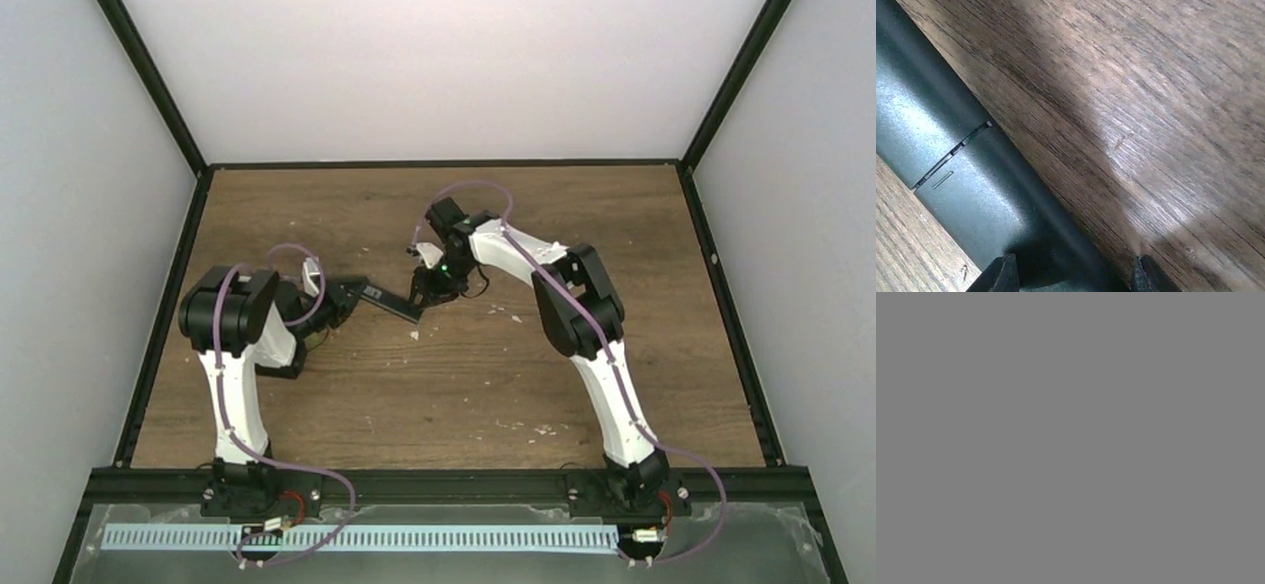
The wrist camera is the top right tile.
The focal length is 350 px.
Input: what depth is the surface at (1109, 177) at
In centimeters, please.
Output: 9.6cm
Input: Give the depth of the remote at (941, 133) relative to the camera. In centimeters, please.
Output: 8.7cm
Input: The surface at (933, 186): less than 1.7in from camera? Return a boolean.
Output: false
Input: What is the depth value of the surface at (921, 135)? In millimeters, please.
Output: 89mm
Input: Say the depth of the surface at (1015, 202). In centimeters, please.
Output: 8.9cm
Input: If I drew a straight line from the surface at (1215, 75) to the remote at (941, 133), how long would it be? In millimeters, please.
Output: 66mm
